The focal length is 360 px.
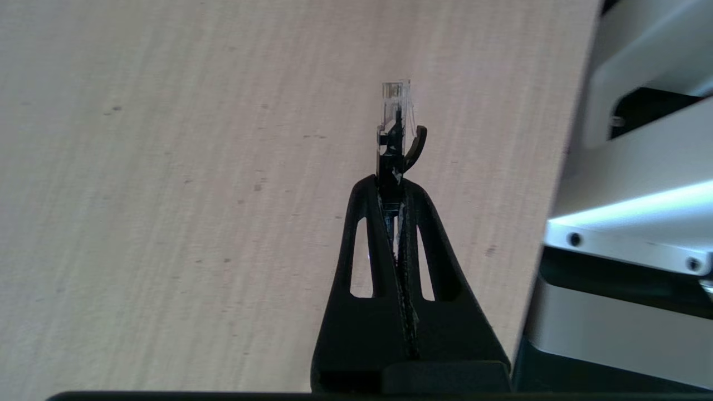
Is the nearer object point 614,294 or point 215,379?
point 215,379

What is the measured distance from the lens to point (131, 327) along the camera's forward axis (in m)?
0.204

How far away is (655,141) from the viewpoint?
195 millimetres

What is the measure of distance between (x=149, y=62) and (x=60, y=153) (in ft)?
0.255

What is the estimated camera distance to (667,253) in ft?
0.917

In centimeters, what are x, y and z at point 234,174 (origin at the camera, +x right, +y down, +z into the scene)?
(-7.2, -1.8, 21.3)

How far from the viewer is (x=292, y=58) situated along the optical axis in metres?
0.223

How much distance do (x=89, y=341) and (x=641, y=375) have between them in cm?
37.2

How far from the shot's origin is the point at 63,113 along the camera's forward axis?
22.3cm

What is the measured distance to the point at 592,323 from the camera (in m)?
0.269

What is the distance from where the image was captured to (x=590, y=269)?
28.2cm

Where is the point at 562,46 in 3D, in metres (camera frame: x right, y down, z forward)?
(0.129, -0.099, 0.225)

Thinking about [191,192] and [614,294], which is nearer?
[191,192]

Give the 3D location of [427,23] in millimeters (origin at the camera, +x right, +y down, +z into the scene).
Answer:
(44, -114, 226)

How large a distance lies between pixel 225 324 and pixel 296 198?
8.1 centimetres

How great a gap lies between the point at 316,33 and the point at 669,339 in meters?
0.332

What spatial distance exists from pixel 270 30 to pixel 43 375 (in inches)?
9.46

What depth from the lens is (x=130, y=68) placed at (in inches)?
8.90

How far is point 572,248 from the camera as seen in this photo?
0.285 metres

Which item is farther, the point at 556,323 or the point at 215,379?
the point at 556,323
